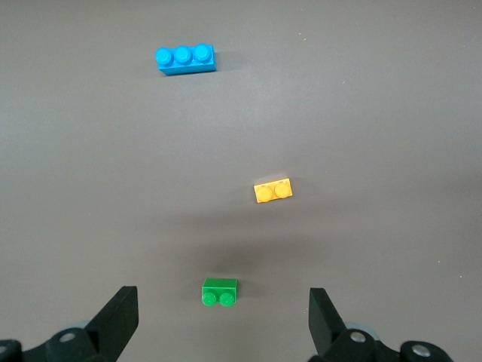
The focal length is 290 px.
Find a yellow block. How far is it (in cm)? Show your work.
Location: (279, 188)
Opposite edges: (255, 194), (290, 187)
Size in the image = √((290 - 255)² + (194 - 187)²) = 36 px
True size ≈ 6.0 cm
Depth = focal length × true size / size in the image = 290 × 6.0 / 36 = 48.3 cm
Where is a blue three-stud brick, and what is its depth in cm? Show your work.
Location: (183, 59)
Opposite edges: (157, 62), (215, 56)
Size in the image = √((215 - 157)² + (62 - 56)²) = 58 px
True size ≈ 9.4 cm
Depth = focal length × true size / size in the image = 290 × 9.4 / 58 = 47.0 cm
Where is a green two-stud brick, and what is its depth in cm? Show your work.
Location: (221, 290)
Opposite edges: (202, 291), (236, 293)
Size in the image = √((236 - 202)² + (293 - 291)²) = 34 px
True size ≈ 6.3 cm
Depth = focal length × true size / size in the image = 290 × 6.3 / 34 = 53.7 cm
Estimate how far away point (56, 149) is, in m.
0.541
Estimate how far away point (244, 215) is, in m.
0.548
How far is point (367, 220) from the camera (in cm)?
54.4
